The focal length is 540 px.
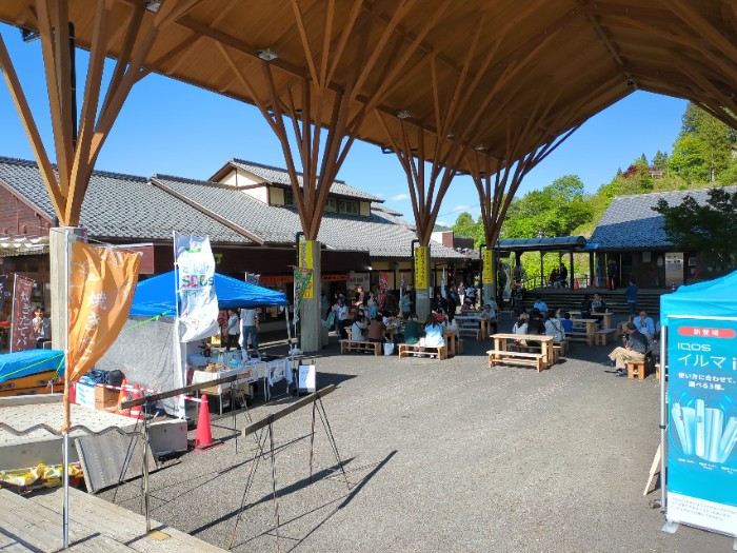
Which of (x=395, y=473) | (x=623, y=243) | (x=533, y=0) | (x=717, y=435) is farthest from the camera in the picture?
(x=623, y=243)

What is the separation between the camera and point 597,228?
31234mm

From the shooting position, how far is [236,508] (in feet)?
17.6

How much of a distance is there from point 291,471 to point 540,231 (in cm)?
4618

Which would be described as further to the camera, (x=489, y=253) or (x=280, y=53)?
(x=489, y=253)

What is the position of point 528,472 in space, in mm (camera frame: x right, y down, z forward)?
(1813, 2226, 6117)

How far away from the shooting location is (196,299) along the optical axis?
8352mm

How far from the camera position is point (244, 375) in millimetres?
8273

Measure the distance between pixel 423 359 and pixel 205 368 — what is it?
5.87 metres

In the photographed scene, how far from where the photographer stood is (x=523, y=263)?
49031 mm

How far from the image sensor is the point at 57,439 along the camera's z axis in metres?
6.24

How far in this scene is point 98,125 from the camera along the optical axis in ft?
32.9

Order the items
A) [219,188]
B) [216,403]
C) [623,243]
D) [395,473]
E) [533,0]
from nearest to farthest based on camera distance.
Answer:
[395,473]
[216,403]
[533,0]
[219,188]
[623,243]

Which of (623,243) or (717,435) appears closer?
(717,435)

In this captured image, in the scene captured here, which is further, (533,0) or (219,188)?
(219,188)

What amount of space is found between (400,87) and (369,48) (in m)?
3.30

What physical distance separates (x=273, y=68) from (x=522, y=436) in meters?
12.7

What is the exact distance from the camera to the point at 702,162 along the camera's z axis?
48562 mm

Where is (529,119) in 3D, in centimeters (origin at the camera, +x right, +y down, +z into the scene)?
(700, -684, 2345)

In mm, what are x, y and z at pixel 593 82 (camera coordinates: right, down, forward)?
(9653, -8320, 23109)

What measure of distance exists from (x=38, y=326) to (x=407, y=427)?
35.8 feet

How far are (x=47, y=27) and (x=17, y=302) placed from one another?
602 cm

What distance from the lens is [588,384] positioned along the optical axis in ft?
34.3
